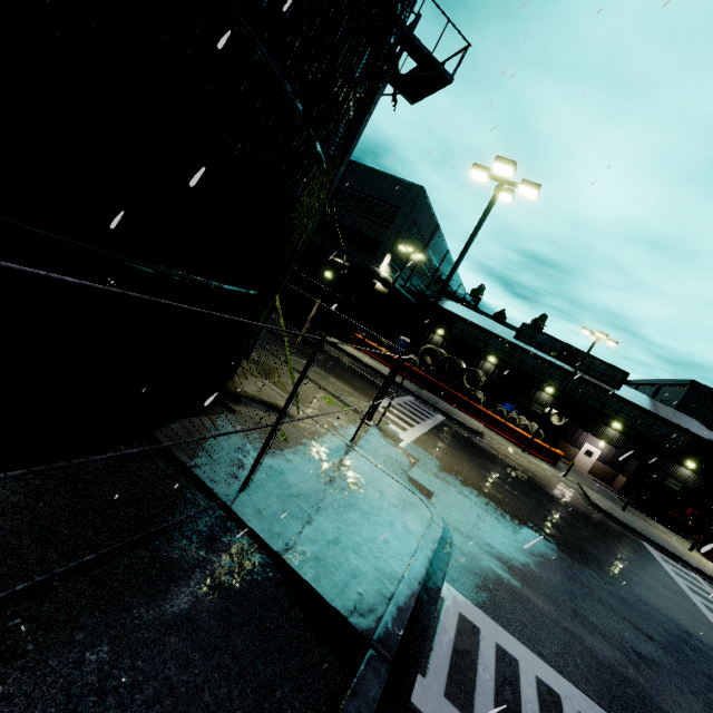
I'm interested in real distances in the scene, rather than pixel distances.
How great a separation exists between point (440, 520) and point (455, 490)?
361cm

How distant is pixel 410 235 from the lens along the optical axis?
34125 millimetres

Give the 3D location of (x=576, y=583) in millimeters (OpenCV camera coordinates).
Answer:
(6249, 6439, 10125)

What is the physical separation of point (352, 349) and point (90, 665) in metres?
27.6

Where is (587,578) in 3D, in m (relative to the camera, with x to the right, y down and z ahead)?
(7.03, 6.76, 10.84)

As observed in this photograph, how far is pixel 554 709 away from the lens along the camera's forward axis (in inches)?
215

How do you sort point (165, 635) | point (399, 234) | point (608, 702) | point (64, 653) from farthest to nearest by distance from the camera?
point (399, 234)
point (608, 702)
point (165, 635)
point (64, 653)

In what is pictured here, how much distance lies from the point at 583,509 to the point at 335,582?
64.6ft

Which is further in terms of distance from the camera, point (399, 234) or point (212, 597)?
point (399, 234)

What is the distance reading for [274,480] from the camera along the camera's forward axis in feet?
22.3

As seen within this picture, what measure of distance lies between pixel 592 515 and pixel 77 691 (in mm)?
22974

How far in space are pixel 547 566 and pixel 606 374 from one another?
32124mm

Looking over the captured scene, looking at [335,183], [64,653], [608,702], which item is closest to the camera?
[64,653]

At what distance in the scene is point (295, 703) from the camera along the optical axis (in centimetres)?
394

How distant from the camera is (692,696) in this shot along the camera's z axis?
7.73 m

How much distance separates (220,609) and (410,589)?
3130mm

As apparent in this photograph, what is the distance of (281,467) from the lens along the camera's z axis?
7.35m

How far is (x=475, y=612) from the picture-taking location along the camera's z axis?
262 inches

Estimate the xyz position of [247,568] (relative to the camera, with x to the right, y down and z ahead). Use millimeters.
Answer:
(-1475, 2881, 4840)

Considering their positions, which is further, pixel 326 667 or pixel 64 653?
pixel 326 667

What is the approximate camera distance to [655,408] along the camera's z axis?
113ft

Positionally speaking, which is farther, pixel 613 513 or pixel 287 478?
pixel 613 513

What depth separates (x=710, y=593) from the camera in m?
16.7
